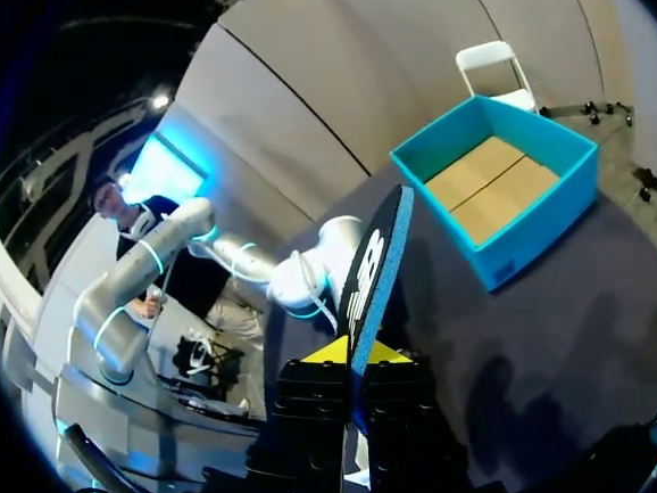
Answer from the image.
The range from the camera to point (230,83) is 1197 mm.
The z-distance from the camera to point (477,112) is 456 mm.
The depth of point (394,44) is 1139 mm.
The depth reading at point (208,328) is 2792 mm.
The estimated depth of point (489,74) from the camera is 1069 mm.
